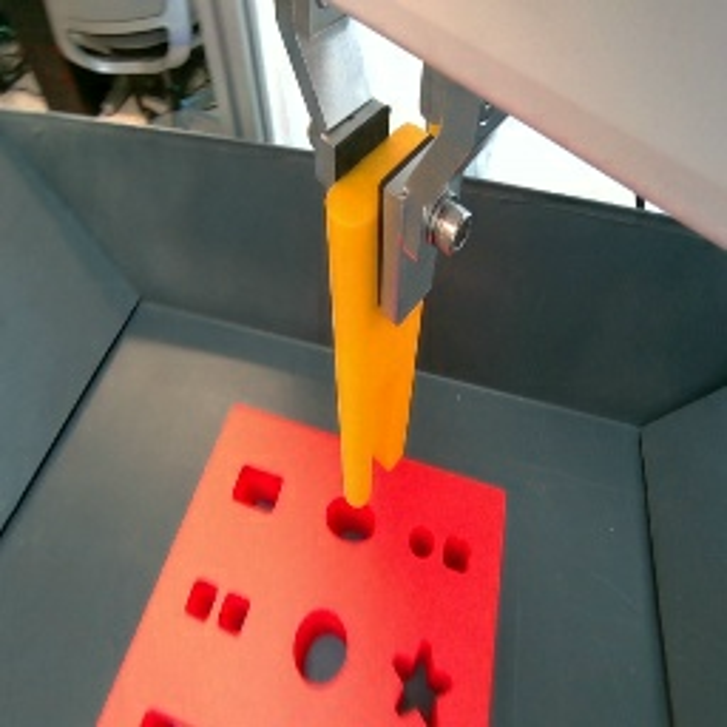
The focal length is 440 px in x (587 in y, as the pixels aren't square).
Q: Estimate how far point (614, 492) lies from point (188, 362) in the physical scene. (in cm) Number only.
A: 42.0
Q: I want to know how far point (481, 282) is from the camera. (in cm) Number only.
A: 39.0
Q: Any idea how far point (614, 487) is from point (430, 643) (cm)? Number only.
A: 21.3
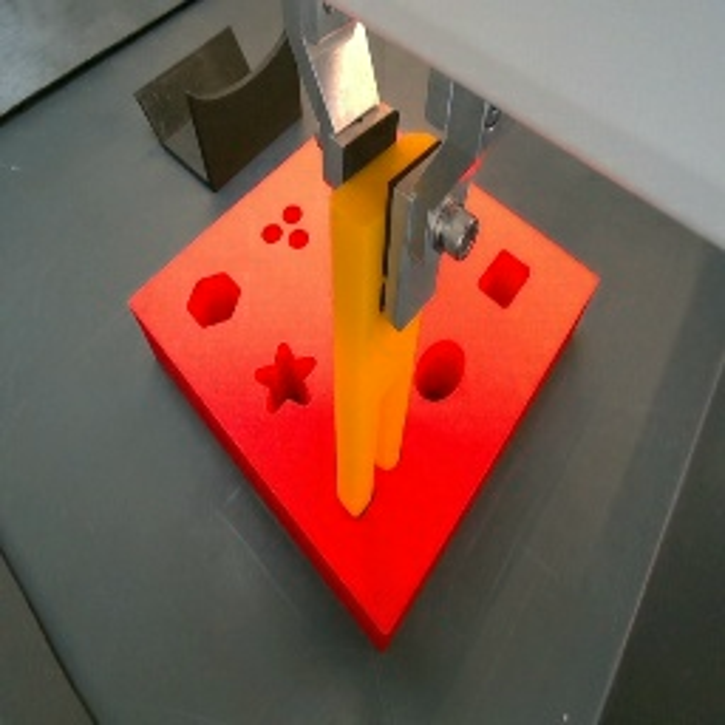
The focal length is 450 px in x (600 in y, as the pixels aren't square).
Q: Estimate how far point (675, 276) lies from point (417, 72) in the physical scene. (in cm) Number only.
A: 29.9
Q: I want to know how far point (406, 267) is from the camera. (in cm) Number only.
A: 12.6
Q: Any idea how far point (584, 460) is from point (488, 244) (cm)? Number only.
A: 13.0
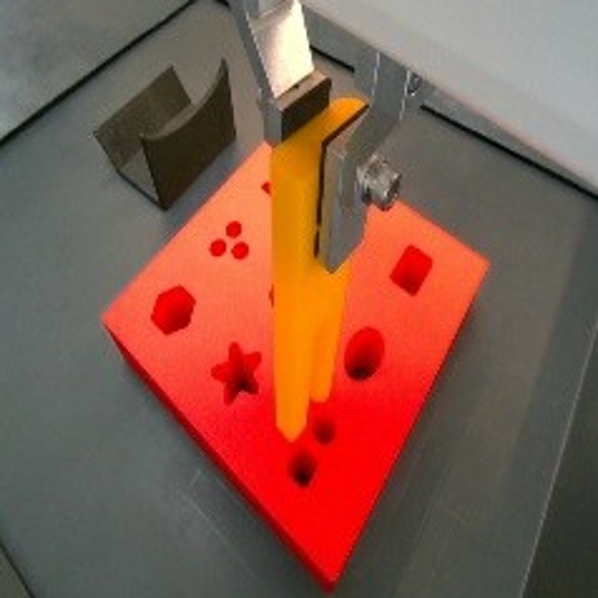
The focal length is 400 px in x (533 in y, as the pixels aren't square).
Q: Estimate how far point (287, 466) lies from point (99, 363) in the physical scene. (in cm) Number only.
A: 19.8
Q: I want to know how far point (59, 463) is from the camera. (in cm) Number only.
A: 30.9
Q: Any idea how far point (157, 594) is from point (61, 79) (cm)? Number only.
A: 50.4
